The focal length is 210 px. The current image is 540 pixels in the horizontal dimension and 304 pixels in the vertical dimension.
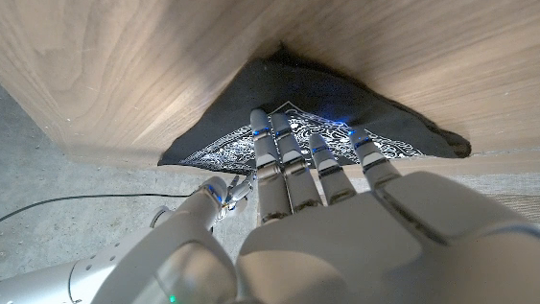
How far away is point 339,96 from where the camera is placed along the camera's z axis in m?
0.108

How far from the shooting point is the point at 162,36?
0.086 meters

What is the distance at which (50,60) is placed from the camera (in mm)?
108

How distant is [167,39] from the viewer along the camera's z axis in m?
0.087

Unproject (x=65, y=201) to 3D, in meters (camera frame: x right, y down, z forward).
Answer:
(-0.733, 0.164, 0.757)

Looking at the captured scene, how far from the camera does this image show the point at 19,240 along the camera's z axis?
699 mm

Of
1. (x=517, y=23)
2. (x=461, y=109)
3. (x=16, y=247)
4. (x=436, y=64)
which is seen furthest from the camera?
(x=16, y=247)

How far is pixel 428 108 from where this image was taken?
0.423ft

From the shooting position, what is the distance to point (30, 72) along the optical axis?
121 millimetres

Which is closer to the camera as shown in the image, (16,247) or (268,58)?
(268,58)

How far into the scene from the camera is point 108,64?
0.107m

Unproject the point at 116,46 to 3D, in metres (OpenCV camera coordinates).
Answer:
(-0.067, -0.042, 0.093)

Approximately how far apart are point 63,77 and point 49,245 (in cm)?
93.8

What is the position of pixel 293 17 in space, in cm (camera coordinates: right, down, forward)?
(0.8, -4.2, 7.3)

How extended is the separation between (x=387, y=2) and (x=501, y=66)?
68mm

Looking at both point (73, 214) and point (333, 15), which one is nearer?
point (333, 15)

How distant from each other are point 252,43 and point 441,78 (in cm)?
8.9

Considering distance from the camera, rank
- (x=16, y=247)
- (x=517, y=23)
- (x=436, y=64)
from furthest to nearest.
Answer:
1. (x=16, y=247)
2. (x=436, y=64)
3. (x=517, y=23)

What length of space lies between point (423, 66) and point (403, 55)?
0.014 m

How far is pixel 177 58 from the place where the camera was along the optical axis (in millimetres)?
98

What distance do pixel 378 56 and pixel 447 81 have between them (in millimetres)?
42

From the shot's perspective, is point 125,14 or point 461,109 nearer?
point 125,14

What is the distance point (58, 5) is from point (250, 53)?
0.227ft
